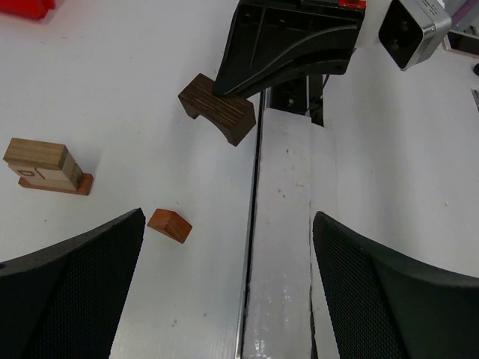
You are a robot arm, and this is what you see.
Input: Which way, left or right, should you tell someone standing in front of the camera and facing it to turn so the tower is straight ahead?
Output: right
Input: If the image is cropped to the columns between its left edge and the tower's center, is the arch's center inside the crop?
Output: no
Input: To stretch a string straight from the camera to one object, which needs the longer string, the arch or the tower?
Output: the tower
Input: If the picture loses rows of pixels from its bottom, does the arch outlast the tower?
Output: yes
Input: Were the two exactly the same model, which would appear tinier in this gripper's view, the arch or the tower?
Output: the tower
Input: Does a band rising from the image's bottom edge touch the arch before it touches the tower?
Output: no
